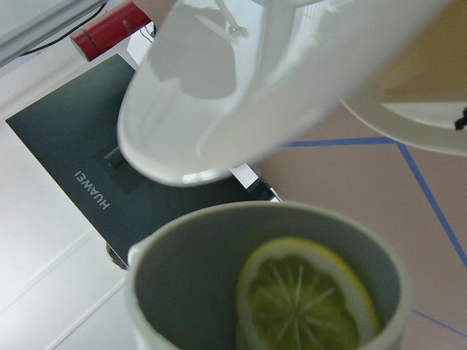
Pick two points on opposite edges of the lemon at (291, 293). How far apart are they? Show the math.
True size ≈ 5.6 cm
Edges: (236, 293), (368, 293)
Size in the image = 368 − 236 = 132 px
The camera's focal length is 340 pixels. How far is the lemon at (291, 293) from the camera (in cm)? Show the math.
Depth = focal length × true size ÷ size in the image = 340 × 5.6 ÷ 132 = 14.4 cm
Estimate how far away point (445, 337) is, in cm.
60.3
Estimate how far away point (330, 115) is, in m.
0.42
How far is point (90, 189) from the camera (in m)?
0.74
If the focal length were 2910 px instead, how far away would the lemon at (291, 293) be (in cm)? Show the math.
Depth = focal length × true size ÷ size in the image = 2910 × 5.6 ÷ 132 = 123.5 cm
